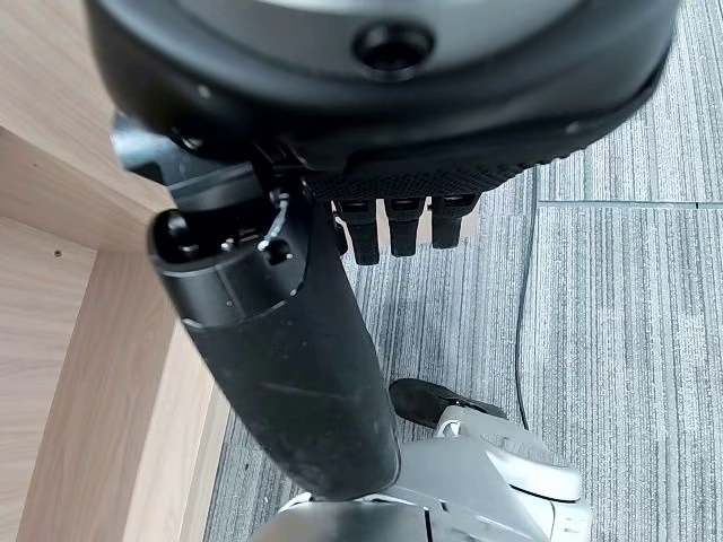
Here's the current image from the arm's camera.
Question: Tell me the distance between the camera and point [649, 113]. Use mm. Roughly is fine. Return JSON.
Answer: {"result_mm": 612}

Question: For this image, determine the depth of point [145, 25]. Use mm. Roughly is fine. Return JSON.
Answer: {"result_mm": 40}

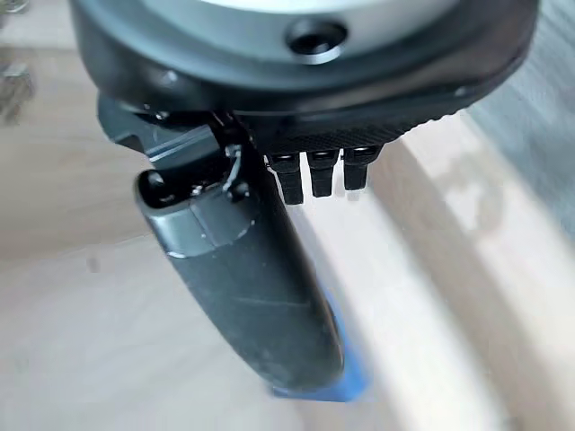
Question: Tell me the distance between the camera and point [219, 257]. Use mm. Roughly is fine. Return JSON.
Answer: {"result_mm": 63}

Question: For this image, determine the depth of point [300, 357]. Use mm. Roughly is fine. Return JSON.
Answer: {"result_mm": 85}

